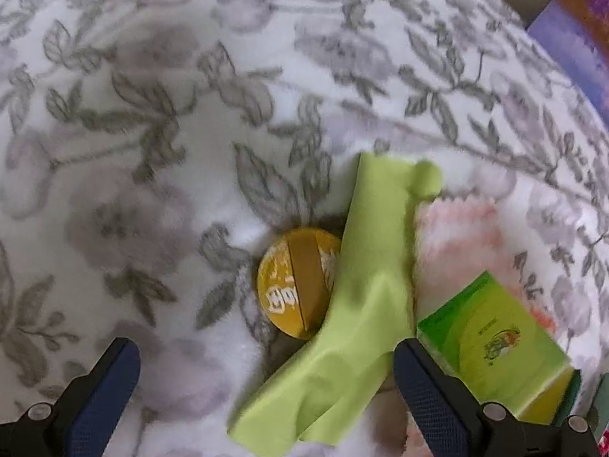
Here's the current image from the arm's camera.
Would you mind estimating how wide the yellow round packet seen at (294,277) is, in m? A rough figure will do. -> I'd say 0.03 m.
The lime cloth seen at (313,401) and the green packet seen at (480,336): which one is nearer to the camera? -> The closer one is the green packet.
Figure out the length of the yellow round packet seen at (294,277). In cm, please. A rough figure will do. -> around 5 cm
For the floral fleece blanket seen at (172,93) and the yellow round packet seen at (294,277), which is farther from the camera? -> The floral fleece blanket, by depth.
